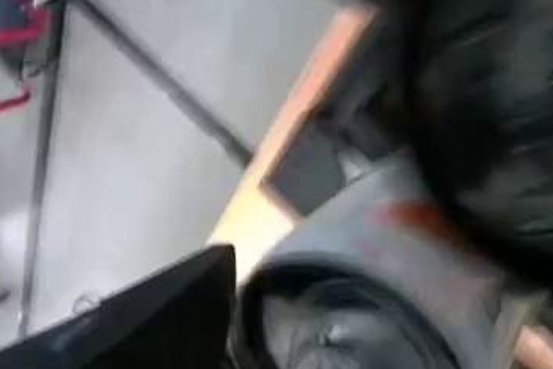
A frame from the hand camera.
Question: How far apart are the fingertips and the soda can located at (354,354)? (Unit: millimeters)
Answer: 23 mm

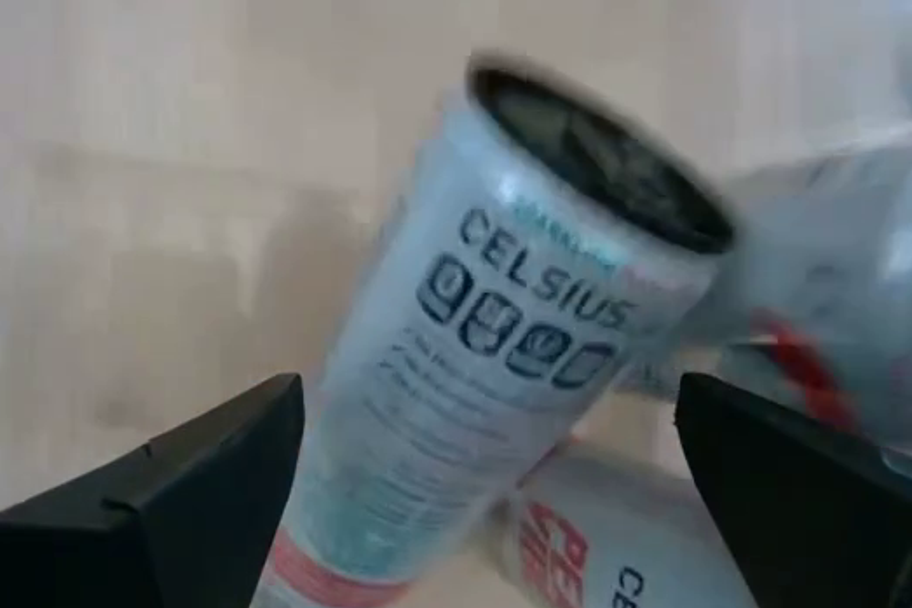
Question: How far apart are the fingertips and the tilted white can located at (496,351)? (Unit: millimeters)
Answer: 19 mm

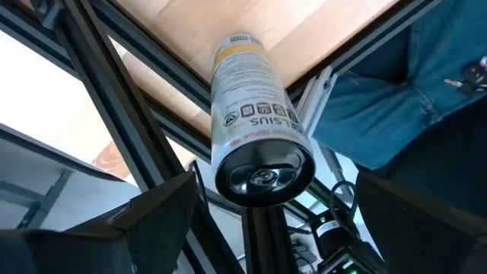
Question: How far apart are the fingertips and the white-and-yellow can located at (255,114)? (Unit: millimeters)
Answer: 41 mm

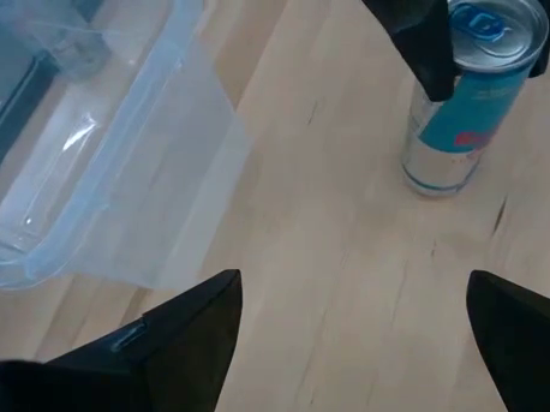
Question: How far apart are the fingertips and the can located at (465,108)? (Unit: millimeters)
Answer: 125 mm

